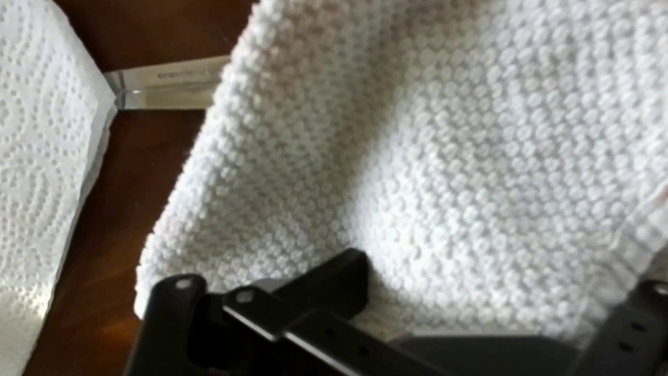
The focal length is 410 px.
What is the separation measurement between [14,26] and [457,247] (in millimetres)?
163

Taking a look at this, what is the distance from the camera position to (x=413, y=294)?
0.128 m

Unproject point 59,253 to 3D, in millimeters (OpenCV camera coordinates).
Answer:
(-109, 26, 167)

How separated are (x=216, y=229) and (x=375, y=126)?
0.060 meters

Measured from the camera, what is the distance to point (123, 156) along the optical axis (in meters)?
0.161

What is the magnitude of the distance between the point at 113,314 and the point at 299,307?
10.5 cm

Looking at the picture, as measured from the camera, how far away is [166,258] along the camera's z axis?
131mm

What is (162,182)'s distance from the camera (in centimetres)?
16.1

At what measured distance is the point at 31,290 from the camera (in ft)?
0.567

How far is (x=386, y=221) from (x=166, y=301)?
6.7 centimetres

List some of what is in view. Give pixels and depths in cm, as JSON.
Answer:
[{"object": "white cloth", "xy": [433, 156], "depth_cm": 12.3}]

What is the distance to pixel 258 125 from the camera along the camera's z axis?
0.122 meters

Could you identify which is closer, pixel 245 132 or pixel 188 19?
pixel 245 132

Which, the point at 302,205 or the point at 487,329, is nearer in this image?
the point at 487,329

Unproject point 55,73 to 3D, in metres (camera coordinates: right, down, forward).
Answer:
(-0.096, -0.040, 0.146)

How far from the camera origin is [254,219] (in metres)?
0.136

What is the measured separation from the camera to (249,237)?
5.41 inches
